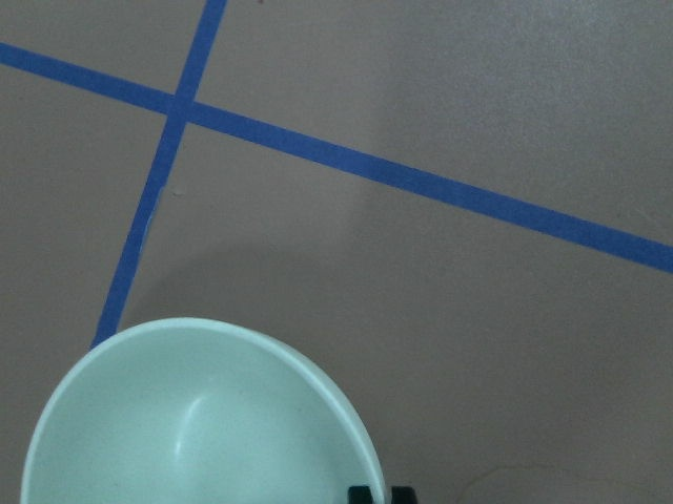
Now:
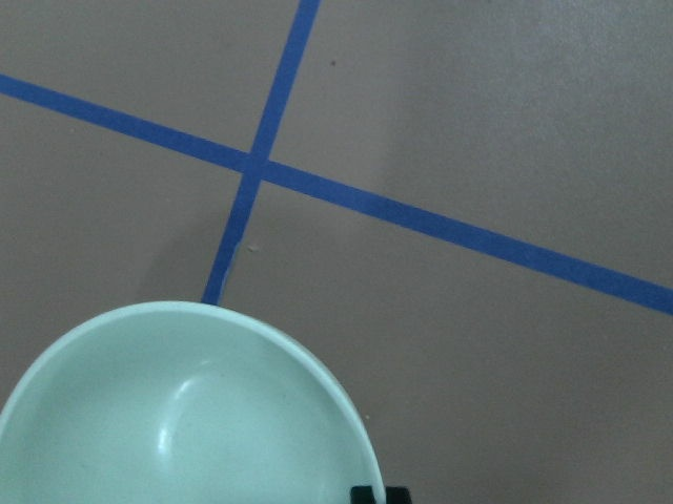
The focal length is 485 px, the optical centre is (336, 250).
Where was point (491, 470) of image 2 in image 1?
[418, 412]
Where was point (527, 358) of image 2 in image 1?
[453, 298]
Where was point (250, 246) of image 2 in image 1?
[175, 190]
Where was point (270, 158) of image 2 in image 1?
[196, 99]
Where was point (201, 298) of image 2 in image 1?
[124, 245]
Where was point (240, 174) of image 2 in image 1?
[164, 116]
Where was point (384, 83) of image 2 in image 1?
[312, 22]
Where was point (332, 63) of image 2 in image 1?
[260, 2]
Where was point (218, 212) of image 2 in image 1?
[142, 156]
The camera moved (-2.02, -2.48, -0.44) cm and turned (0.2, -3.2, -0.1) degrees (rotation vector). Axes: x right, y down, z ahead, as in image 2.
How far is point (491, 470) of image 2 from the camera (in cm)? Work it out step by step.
In image 1: (418, 412)
Lens distortion: small
With the camera's turn undone = (418, 412) rotated by (-0.2, 3.2, 0.1) degrees = (446, 416)
Shift in y = 416 - 470 = -54 px
Pixels from centre = 416 - 250 = 166 px
Depth = (focal length * move down - pixels from centre * move ahead) / shift = (485 * (-2.48) - 166 * (-0.44)) / (-54) = (-1202.8 - (-73.04)) / (-54) = -1129.76 / (-54) = 20.9 cm
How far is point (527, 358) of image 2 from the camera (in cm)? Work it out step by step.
In image 1: (453, 298)
Lens distortion: small
With the camera's turn undone = (453, 298) rotated by (-0.2, 3.2, 0.1) degrees = (482, 301)
Shift in y = 301 - 358 = -57 px
Pixels from centre = 301 - 250 = 51 px
Depth = (focal length * move down - pixels from centre * move ahead) / shift = (485 * (-2.48) - 51 * (-0.44)) / (-57) = (-1202.8 - (-22.44)) / (-57) = -1180.36 / (-57) = 20.7 cm
